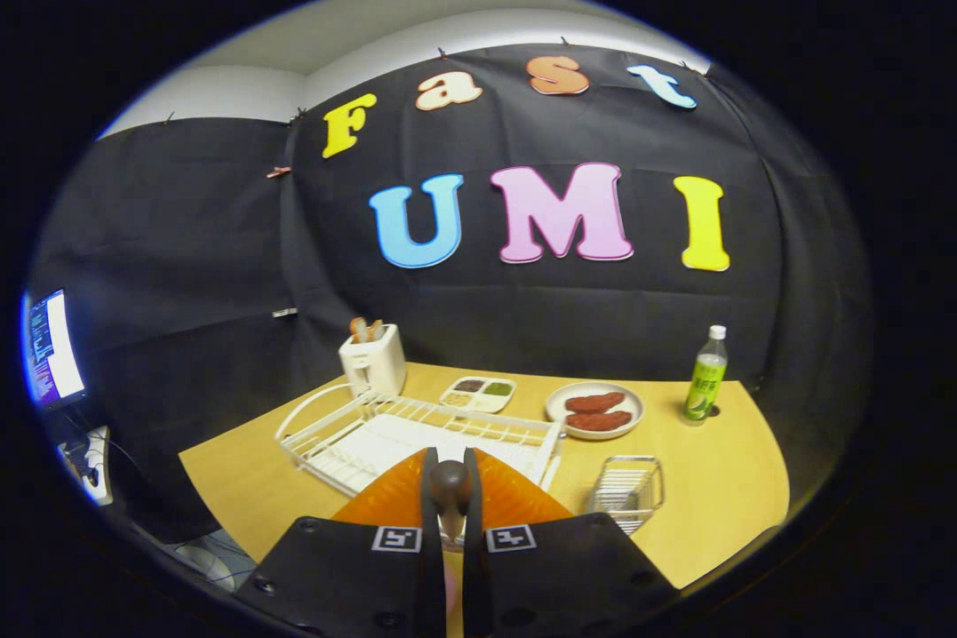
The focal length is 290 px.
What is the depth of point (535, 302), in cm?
73.7
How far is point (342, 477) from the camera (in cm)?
38.9
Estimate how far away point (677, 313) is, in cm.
60.1
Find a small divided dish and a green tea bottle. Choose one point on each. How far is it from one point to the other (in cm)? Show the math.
Small divided dish: pixel (476, 394), depth ~ 63.4 cm
Green tea bottle: pixel (693, 414), depth ~ 37.6 cm
Gap in the image plane ~ 38.7 cm
Depth gap = 63.4 - 37.6 = 25.8 cm
Straight-line distance = sqrt(gap in the image plane**2 + depth gap**2) = sqrt(38.7**2 + 25.8**2) = 46.5 cm
